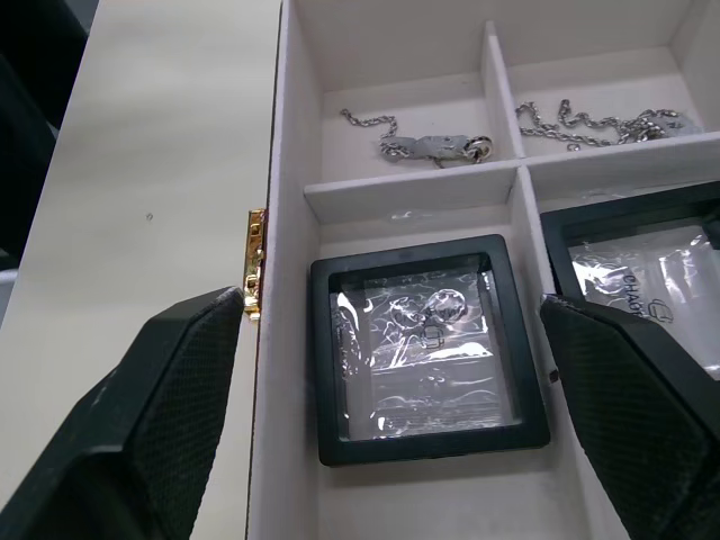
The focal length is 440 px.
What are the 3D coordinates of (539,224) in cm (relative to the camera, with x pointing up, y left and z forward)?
(1.4, -6.0, 14.5)

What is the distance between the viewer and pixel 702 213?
0.495ft

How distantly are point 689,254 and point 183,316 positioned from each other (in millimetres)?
162

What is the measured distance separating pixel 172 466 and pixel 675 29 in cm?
24.4

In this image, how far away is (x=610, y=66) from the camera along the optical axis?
194 mm

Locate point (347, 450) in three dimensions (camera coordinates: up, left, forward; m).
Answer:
(-0.058, 0.003, 0.138)

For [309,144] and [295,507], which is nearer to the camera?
[295,507]

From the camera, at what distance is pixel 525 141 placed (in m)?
0.189

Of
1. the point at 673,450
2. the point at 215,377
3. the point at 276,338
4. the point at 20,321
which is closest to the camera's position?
the point at 673,450

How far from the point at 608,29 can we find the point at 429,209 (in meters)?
0.113

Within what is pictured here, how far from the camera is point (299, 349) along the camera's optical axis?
0.146 metres

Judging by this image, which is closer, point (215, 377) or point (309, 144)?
point (215, 377)

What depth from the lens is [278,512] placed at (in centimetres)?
11.7

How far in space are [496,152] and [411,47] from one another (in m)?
0.061

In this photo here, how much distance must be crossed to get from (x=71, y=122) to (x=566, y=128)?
267 millimetres

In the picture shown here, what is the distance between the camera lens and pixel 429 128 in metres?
0.200

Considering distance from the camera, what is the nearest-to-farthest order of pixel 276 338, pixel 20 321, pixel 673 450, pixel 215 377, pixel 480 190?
pixel 673 450, pixel 215 377, pixel 276 338, pixel 480 190, pixel 20 321

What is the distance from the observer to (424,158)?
19.5cm

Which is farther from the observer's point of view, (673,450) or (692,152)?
(692,152)

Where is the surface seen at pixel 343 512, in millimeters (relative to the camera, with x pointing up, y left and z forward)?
(-82, 5, 146)

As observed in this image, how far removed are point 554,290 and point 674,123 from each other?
10.4cm

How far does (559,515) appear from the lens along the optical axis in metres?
0.134

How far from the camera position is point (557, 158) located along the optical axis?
15.2cm
